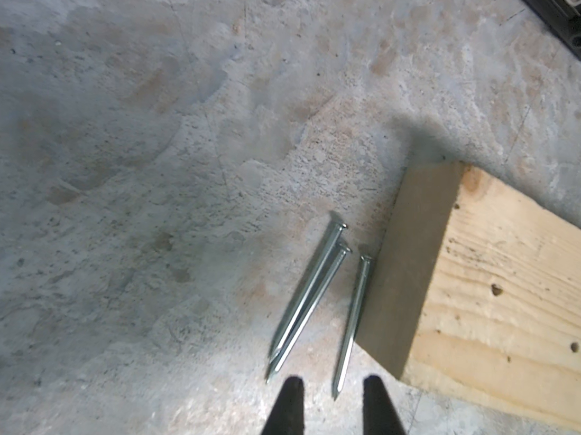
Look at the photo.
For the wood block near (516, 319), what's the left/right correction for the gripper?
Right: 2.9 inches.
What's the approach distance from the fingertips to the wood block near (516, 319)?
1.7 inches.
